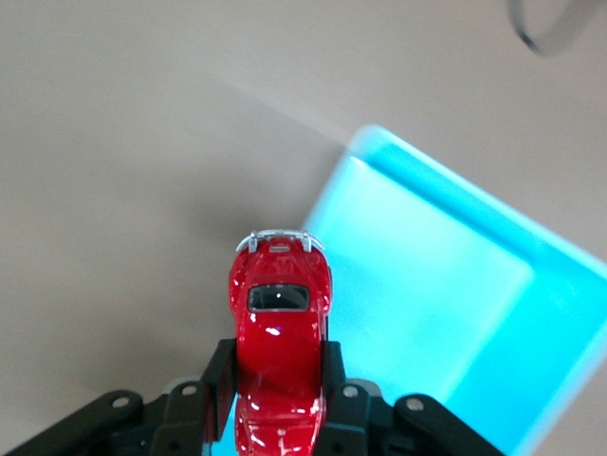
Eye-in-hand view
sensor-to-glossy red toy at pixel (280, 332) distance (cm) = 14
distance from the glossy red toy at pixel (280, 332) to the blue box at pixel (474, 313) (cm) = 29
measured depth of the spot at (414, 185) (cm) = 34
